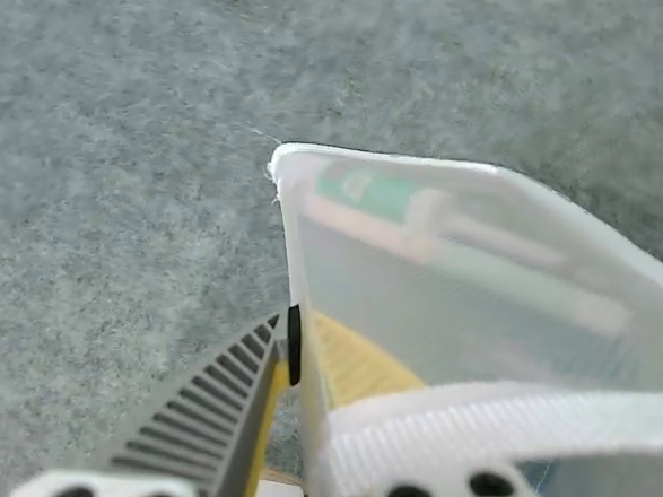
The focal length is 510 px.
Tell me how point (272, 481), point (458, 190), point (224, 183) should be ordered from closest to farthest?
point (458, 190)
point (272, 481)
point (224, 183)

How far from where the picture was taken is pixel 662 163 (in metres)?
0.28

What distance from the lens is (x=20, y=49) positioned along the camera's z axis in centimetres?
23.7

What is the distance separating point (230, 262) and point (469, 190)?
0.395 ft

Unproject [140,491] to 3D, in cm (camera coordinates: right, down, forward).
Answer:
(-2.0, 2.5, 5.4)

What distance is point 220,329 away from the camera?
0.26m

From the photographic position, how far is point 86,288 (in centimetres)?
24.9

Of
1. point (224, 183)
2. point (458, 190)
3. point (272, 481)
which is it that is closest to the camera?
point (458, 190)

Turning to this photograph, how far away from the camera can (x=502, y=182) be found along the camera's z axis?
0.23 metres

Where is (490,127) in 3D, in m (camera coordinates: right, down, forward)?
(0.083, -0.063, 0.268)

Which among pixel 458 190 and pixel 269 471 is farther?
pixel 269 471

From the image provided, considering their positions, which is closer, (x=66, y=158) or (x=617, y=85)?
(x=66, y=158)

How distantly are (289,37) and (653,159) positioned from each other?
20.5cm

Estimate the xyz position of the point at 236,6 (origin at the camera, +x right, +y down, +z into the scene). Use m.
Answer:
(-0.046, -0.117, 0.246)

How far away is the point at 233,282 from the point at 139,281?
0.04 m

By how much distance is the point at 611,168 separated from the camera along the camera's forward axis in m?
0.28

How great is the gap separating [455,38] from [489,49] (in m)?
0.02

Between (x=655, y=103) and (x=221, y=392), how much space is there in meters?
0.29

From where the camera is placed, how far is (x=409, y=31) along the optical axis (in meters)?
0.26

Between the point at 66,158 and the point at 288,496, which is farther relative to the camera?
the point at 66,158

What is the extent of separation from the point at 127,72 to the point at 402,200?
0.490ft

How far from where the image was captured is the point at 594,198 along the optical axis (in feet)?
0.91

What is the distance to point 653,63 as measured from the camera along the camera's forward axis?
27.6cm
